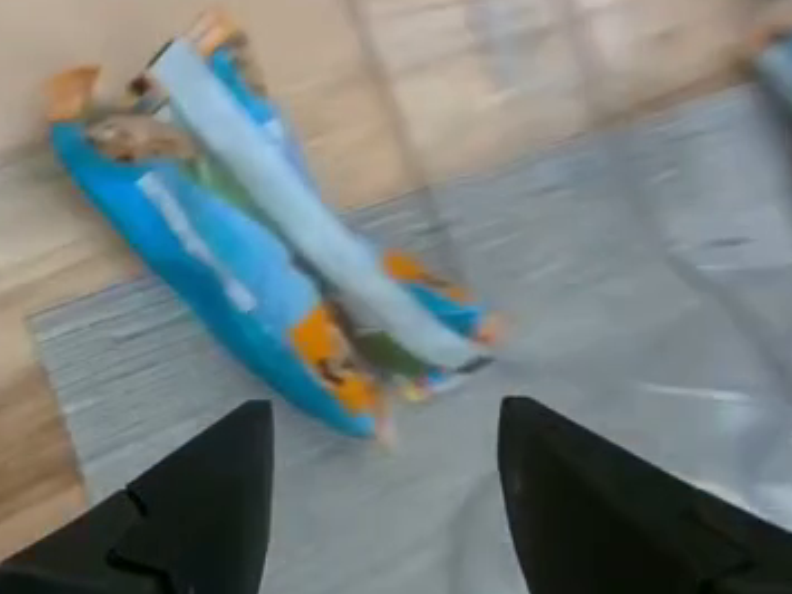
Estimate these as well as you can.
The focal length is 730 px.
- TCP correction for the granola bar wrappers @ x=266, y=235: Left 2.8 centimeters, then up 0.5 centimeters.
